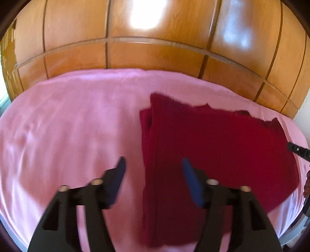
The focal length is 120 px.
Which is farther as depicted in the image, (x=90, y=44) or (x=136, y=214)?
(x=90, y=44)

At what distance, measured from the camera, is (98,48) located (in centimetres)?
35.9

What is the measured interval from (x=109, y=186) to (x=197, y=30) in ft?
1.666

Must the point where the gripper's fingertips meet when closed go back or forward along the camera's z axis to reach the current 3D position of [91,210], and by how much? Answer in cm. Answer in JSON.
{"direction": "back", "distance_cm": 8.2}

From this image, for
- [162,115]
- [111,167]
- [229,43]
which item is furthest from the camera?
[229,43]

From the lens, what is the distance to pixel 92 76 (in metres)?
0.356

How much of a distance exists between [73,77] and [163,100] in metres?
0.384

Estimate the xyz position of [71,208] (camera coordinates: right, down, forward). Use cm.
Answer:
(-5.6, 5.3, 5.0)

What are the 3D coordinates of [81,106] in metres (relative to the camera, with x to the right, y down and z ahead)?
(-0.179, -0.054, 0.246)

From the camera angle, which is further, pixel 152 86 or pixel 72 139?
pixel 152 86

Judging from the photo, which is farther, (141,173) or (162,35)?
(162,35)

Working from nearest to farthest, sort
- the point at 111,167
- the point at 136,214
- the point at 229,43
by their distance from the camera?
the point at 136,214, the point at 111,167, the point at 229,43

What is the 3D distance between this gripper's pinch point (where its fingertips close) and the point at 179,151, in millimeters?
52

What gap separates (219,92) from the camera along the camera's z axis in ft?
1.328

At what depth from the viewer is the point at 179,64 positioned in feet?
1.379

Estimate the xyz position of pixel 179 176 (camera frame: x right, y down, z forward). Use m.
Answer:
(0.032, 0.064, 0.146)

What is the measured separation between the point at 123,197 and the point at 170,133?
118 mm

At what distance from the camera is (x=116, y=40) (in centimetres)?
34.5

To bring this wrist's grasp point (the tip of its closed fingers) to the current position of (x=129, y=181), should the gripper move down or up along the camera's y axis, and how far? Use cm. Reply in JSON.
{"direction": "down", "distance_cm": 3.8}

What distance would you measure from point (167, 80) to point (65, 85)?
1.171 ft

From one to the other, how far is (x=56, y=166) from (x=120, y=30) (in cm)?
46.5

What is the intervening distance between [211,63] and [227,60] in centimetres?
8.1

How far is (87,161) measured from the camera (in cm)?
16.0

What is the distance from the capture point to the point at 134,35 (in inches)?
13.19

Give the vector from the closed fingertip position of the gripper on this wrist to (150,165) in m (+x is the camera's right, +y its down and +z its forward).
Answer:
(-0.007, 0.013, 0.018)

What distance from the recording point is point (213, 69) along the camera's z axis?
0.421m

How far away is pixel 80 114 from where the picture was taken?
0.227m
